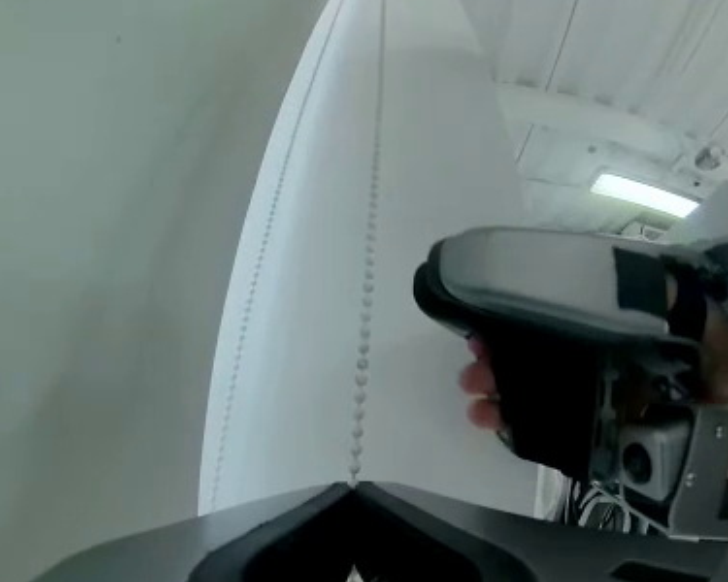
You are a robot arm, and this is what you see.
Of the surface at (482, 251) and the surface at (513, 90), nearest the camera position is the surface at (482, 251).
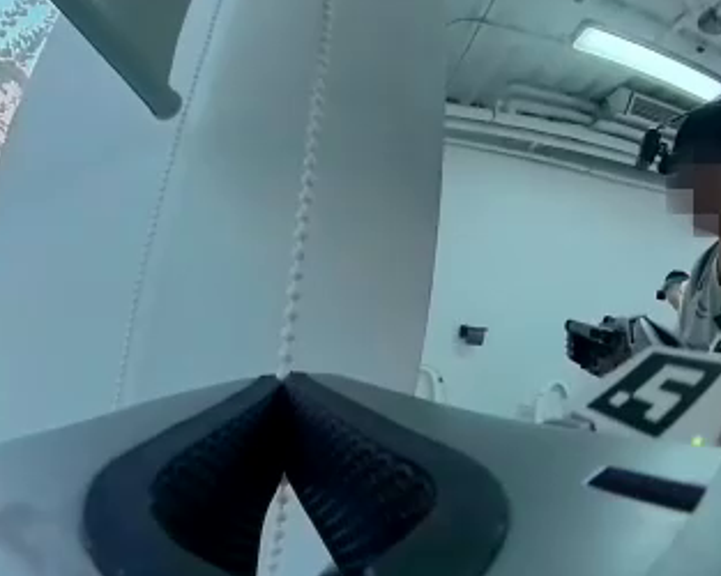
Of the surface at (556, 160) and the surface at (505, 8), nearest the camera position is the surface at (505, 8).
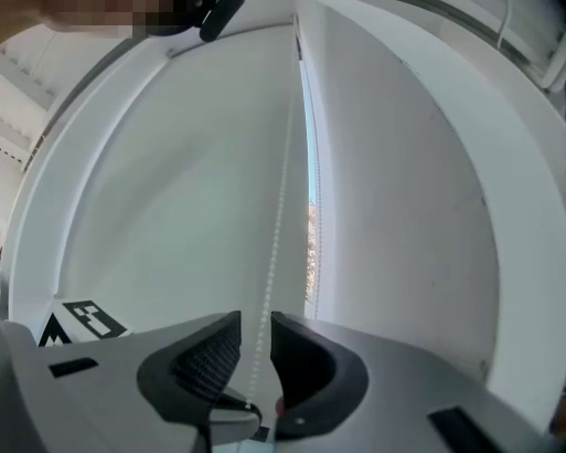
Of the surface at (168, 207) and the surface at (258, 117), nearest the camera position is the surface at (168, 207).
